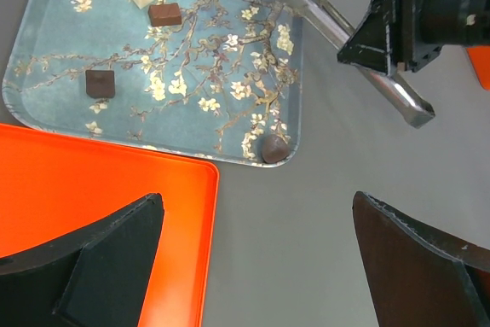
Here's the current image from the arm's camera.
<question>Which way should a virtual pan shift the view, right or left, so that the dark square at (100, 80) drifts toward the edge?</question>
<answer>Right.</answer>
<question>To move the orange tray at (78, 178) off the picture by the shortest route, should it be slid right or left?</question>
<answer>Left.</answer>
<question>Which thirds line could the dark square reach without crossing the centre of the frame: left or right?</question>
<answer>Left.</answer>
